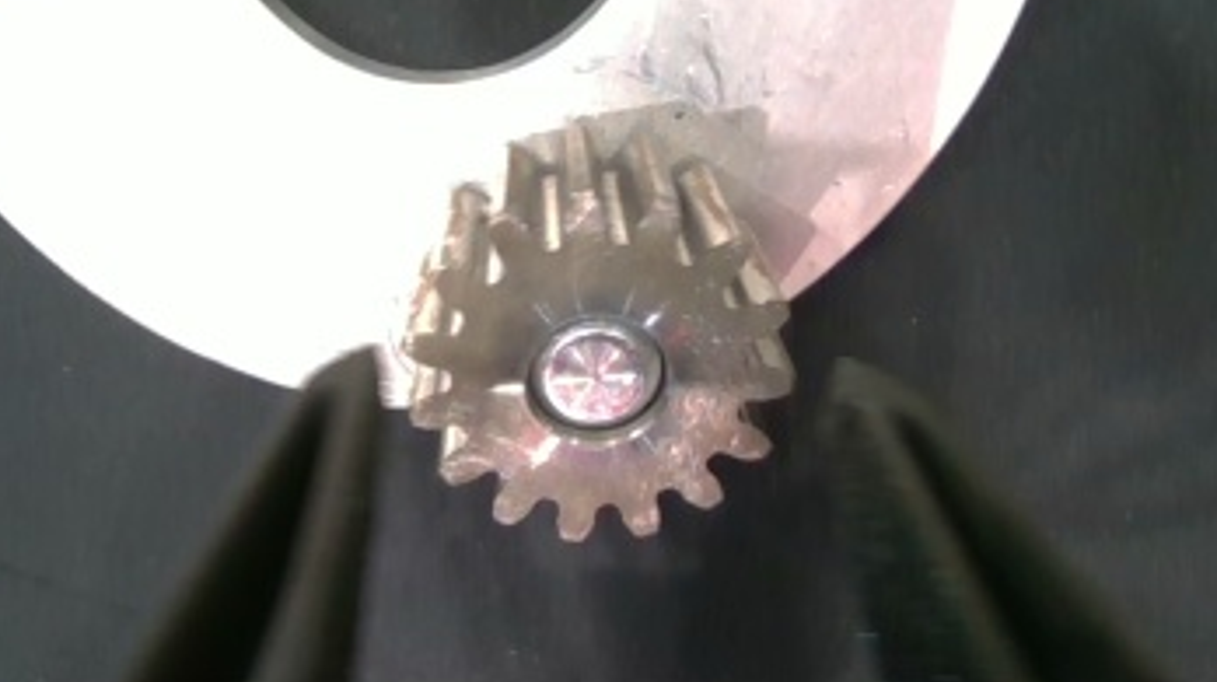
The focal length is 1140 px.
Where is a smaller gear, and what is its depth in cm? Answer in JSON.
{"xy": [596, 372], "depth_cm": 11.1}
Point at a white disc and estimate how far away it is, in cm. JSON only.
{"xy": [92, 183], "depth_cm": 14.1}
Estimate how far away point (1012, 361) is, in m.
0.159
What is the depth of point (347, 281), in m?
0.147
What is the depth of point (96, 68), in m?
0.134
